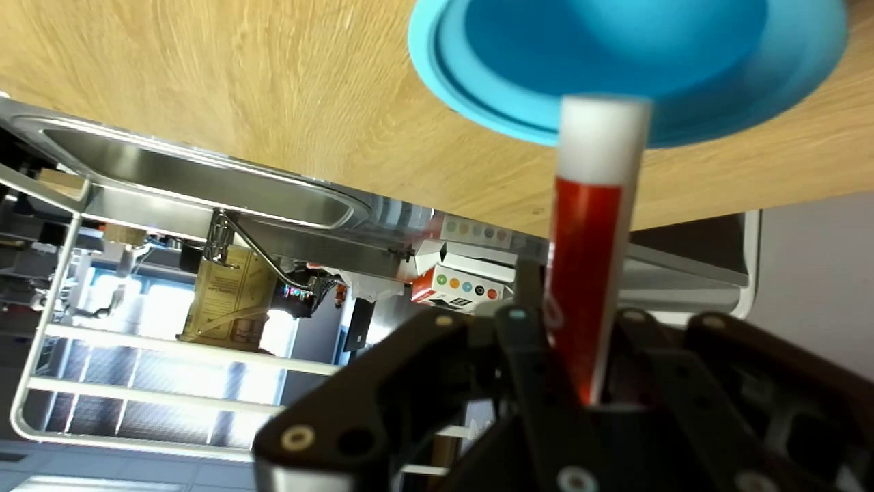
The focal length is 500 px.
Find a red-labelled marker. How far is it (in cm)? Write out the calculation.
Location: (591, 253)
Endpoints: (549, 246), (624, 252)
Size in pixels = sqrt((624 - 549)^2 + (252 - 246)^2) = 75 px
Physical size: about 1.8 cm
Depth = focal length * physical size / size in pixels = 500 * 1.8 / 75 = 12.0 cm
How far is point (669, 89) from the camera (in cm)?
14.5
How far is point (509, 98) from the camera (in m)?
0.160
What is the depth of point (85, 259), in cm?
342.7
